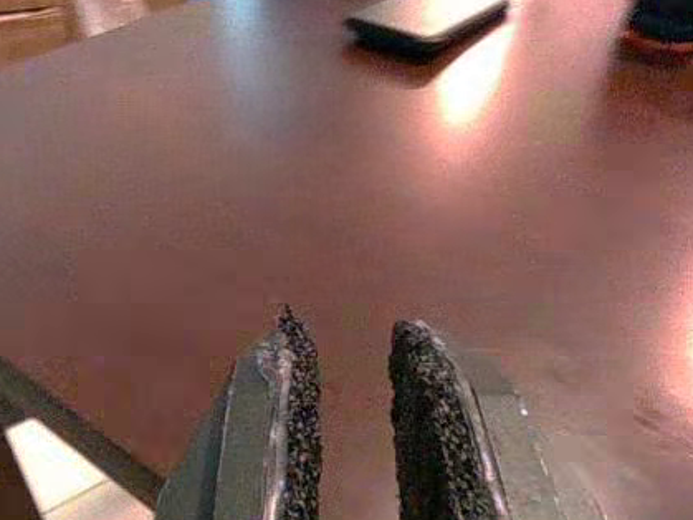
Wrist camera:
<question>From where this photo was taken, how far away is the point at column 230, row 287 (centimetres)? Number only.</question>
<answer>26.0</answer>
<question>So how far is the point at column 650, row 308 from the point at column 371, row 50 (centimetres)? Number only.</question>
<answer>28.4</answer>
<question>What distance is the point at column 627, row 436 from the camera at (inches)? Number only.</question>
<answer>8.4</answer>
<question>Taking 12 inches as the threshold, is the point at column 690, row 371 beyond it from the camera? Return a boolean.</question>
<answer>false</answer>
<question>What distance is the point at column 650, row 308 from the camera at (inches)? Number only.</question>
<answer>10.5</answer>
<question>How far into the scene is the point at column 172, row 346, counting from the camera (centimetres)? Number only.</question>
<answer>23.0</answer>
